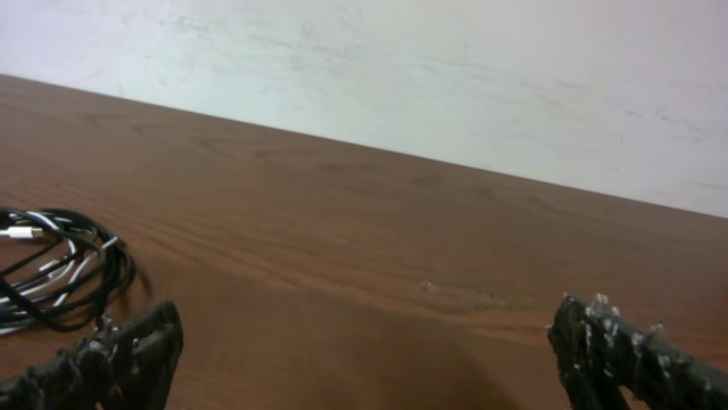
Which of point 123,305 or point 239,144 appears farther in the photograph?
point 239,144

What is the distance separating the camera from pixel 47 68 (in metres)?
0.66

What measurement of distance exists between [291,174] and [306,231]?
0.13 m

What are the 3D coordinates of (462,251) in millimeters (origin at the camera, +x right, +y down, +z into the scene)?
(112, 52, 405)

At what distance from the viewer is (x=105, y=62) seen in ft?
2.07

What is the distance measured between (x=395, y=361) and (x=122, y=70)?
663mm

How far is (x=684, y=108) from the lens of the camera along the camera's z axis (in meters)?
0.50

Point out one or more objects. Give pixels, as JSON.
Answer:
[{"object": "white cable", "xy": [81, 265]}]

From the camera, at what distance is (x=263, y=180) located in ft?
1.58

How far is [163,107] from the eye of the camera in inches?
25.35

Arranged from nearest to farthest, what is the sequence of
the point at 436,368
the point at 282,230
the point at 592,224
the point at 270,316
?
1. the point at 436,368
2. the point at 270,316
3. the point at 282,230
4. the point at 592,224

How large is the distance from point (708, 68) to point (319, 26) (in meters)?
0.52

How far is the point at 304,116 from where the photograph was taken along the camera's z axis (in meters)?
0.61

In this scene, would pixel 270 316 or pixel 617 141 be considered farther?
pixel 617 141

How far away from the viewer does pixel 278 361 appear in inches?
10.54

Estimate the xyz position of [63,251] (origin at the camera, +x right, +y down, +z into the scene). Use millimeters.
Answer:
(-270, 43, 332)

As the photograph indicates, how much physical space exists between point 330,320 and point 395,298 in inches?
2.52

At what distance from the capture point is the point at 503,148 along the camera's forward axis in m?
0.57
